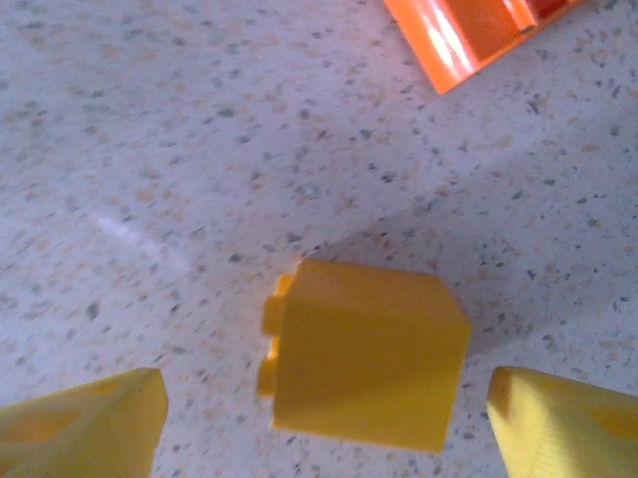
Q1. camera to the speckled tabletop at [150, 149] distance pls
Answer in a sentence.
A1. Seen from the camera, the speckled tabletop at [150, 149] lies at a depth of 0.106 m.

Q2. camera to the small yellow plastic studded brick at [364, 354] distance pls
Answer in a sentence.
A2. Seen from the camera, the small yellow plastic studded brick at [364, 354] lies at a depth of 0.080 m.

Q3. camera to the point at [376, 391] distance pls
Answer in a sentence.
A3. Seen from the camera, the point at [376, 391] lies at a depth of 0.082 m.

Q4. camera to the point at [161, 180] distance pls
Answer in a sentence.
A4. Seen from the camera, the point at [161, 180] lies at a depth of 0.107 m.

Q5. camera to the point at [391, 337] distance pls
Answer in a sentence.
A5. Seen from the camera, the point at [391, 337] lies at a depth of 0.079 m.

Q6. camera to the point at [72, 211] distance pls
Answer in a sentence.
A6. Seen from the camera, the point at [72, 211] lies at a depth of 0.111 m.

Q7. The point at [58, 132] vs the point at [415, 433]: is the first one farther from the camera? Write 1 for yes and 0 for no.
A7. 1

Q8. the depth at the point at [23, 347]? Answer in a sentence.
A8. The z-distance from the camera to the point at [23, 347] is 0.123 m.

